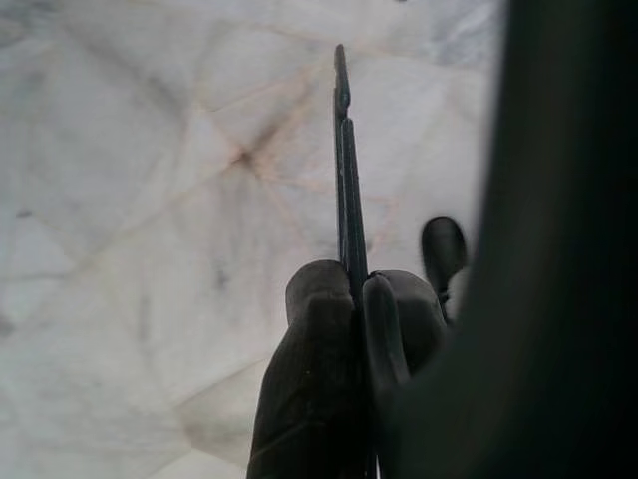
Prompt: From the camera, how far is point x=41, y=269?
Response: 82.3 centimeters

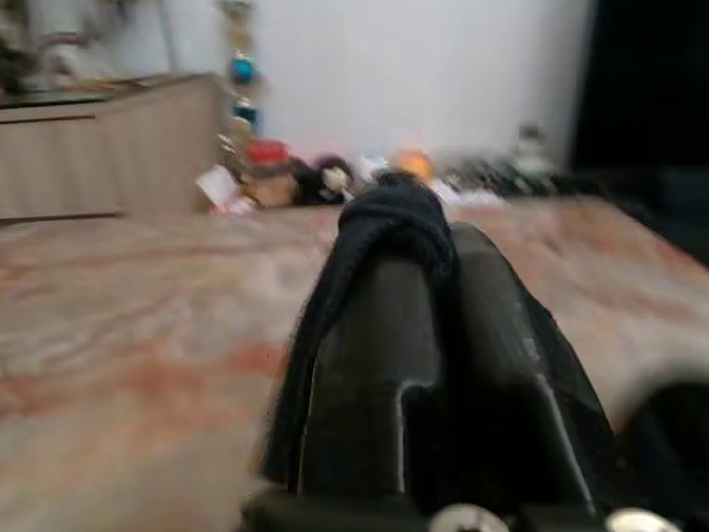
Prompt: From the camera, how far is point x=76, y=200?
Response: 76.9 centimeters

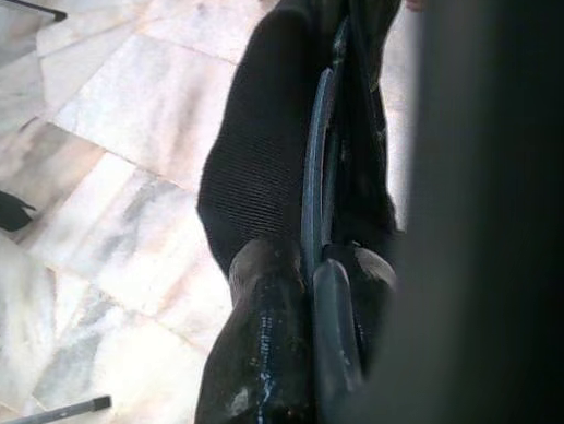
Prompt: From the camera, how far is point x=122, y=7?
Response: 119.7 centimeters

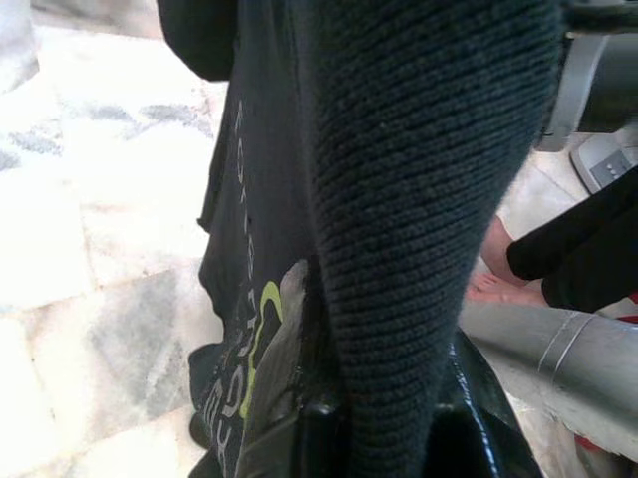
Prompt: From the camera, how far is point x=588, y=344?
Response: 37.9 centimeters

